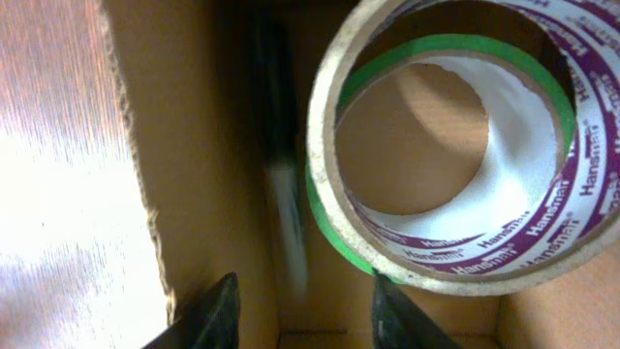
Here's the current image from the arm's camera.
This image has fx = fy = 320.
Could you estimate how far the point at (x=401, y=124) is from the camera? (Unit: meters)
0.151

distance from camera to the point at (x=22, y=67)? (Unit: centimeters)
15.9

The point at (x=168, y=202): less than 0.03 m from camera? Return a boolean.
False

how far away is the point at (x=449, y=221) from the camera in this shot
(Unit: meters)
0.142

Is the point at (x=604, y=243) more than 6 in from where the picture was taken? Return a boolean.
False

